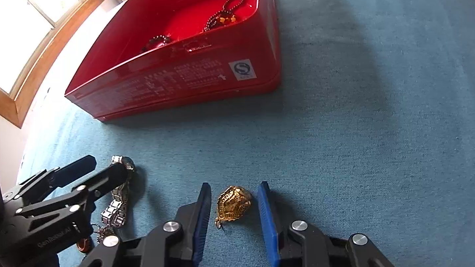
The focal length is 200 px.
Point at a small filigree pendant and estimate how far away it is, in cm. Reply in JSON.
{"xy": [233, 203], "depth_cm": 12.0}
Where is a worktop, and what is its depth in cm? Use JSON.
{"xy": [383, 125], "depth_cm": 11.3}
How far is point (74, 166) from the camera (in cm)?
16.0
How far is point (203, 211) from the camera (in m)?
0.092
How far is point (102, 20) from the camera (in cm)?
58.9
